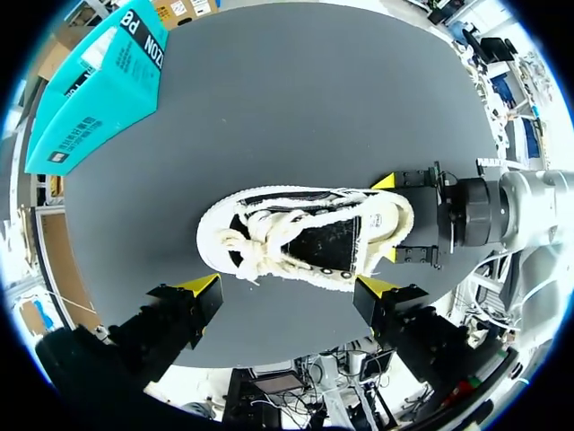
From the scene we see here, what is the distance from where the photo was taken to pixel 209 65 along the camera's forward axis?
21.7cm

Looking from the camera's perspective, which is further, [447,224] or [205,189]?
[205,189]

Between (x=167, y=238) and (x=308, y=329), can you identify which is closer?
(x=167, y=238)

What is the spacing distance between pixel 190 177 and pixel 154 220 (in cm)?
8.7

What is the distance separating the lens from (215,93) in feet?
0.729

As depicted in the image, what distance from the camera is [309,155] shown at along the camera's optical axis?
237mm

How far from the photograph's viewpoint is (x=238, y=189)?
233mm

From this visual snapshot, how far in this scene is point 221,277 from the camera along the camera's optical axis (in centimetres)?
23.7

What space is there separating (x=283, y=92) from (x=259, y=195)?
0.507ft

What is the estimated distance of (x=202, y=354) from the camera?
24.2 cm

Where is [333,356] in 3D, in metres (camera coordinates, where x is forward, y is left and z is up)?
(0.925, -0.284, -0.934)

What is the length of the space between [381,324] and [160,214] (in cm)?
28.0

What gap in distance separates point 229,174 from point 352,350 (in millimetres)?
1094

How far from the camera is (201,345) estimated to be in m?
0.241

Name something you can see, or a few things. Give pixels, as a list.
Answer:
- knotted laces [256,243]

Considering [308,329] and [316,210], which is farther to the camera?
[308,329]

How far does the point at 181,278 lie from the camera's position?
9.19 inches

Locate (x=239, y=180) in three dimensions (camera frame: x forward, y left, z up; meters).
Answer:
(0.233, 0.062, 0.039)
